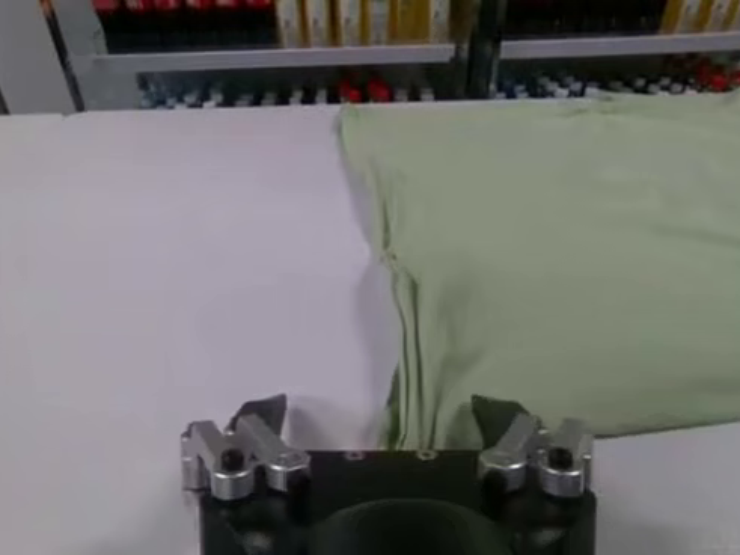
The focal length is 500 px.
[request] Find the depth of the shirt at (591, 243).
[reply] 14.6 in
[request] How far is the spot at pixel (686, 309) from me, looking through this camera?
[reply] 12.3 in
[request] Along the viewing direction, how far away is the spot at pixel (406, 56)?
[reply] 48.4 in
